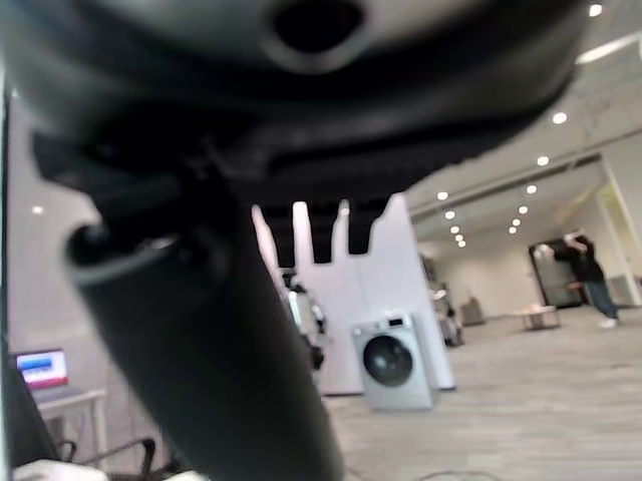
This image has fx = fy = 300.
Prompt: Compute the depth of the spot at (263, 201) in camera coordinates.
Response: 0.073m

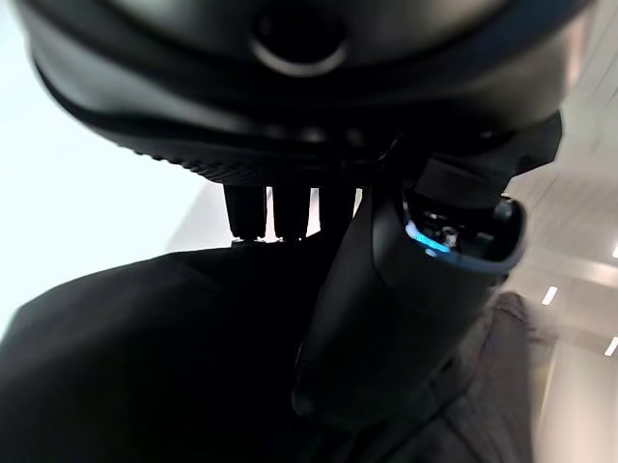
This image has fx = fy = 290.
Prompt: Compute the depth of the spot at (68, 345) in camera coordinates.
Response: 0.089m

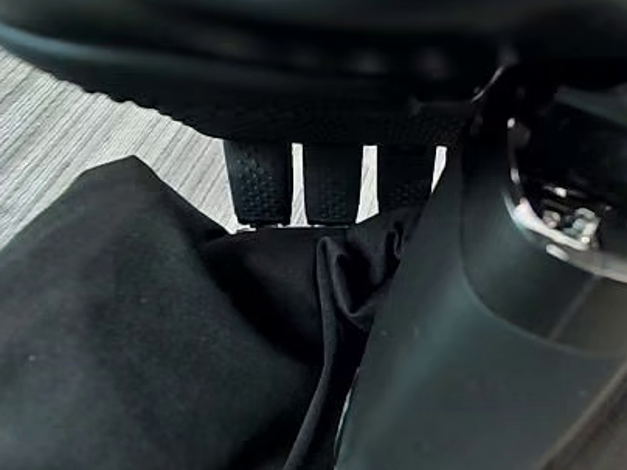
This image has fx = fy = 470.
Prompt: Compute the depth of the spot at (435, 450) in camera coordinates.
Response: 0.080m

